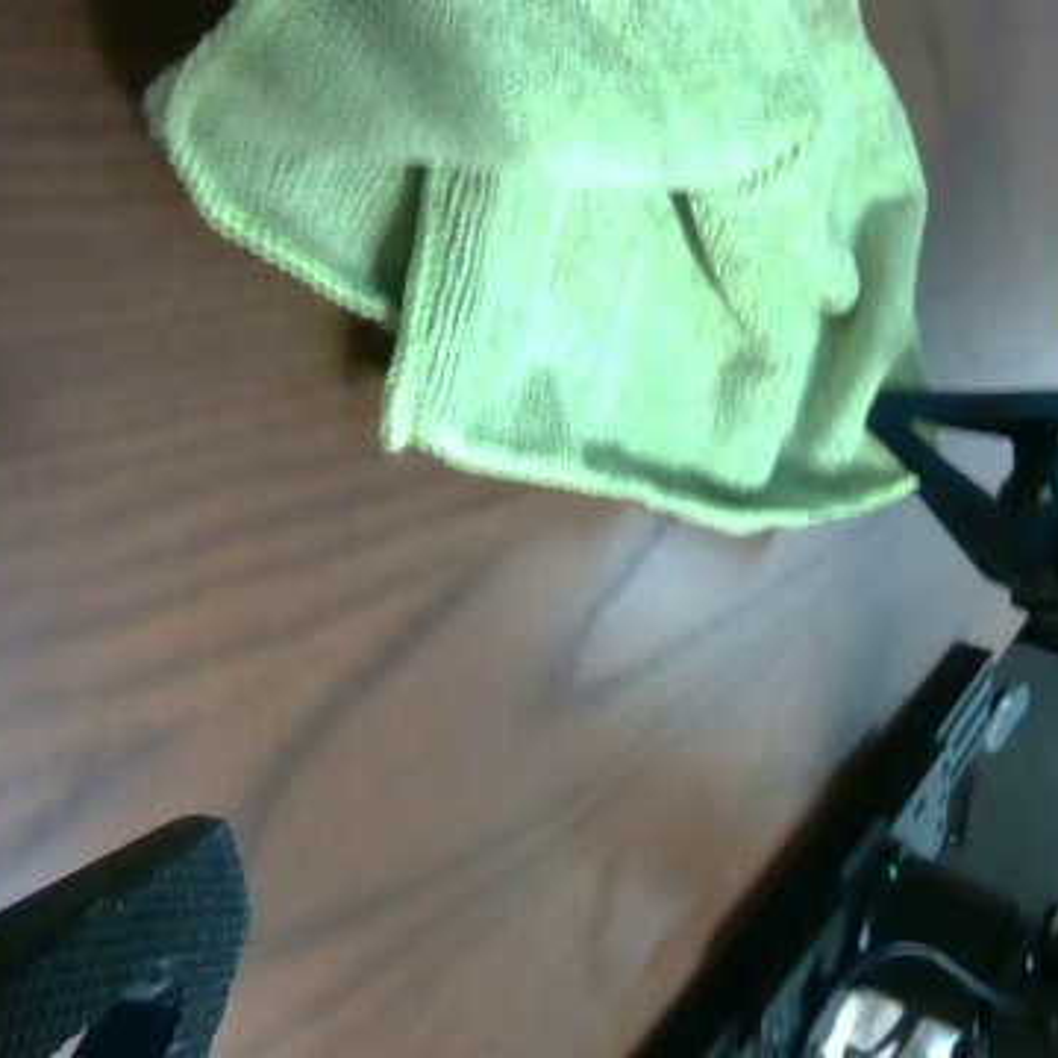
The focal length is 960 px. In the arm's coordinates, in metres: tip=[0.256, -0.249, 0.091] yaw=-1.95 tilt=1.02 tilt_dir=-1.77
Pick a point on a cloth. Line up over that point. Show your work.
Cloth: pixel (527, 230)
Where the gripper would land: (113, 638)
Error right in the image ≈ 0.080 m
Error up in the image ≈ 0.060 m
Image right, in the arm's axes = (cos(yaw), sin(yaw)) = (cos(-1.95), sin(-1.95)) = (-0.370, -0.929)
Image up, in the arm's axes = (-sin(yaw), cos(yaw)) = (0.929, -0.370)
Move = error right * image right + error up * image up = 0.080 * (-0.370, -0.929) + 0.060 * (0.929, -0.370) = (0.026, -0.097) m
New position = tip + move = (0.256, -0.249) + (0.026, -0.097) = (0.282, -0.346) m
Distance to move = sqrt(0.026^2 + (-0.097)^2) = 0.100 m
Lined up already (within 0.02 m)? 0.100 >= 0.02, so no
